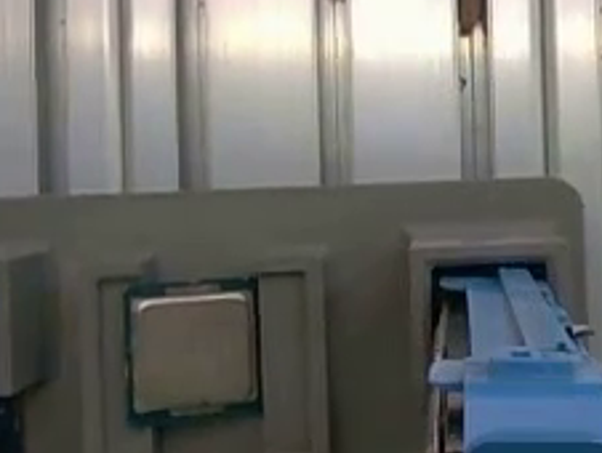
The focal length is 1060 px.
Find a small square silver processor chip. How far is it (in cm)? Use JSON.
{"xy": [190, 337], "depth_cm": 28.0}
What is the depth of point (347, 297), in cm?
28.8
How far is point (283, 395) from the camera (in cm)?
28.3
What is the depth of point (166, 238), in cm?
28.9
